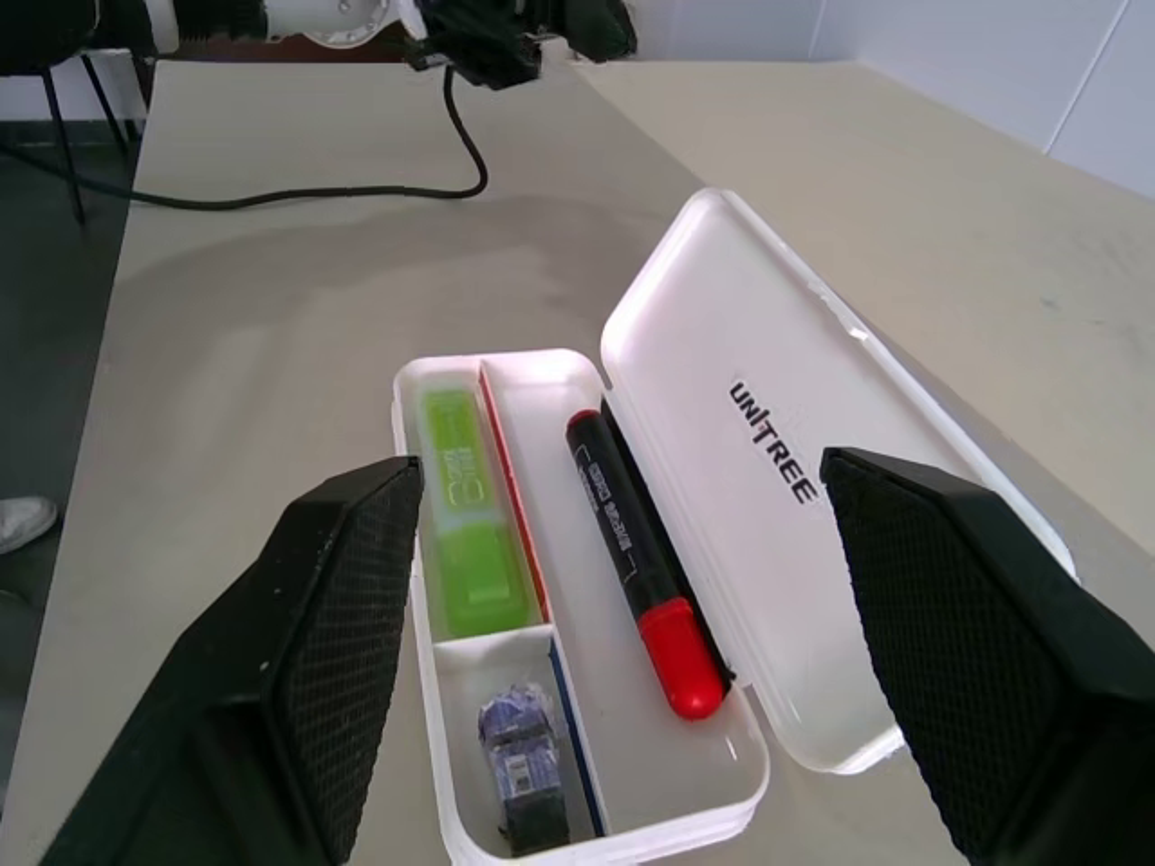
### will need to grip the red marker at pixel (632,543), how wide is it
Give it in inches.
0.6 inches

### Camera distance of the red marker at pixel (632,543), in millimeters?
237 millimeters

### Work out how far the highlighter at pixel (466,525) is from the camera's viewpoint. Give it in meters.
0.241 meters

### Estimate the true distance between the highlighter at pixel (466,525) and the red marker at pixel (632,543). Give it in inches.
2.2 inches

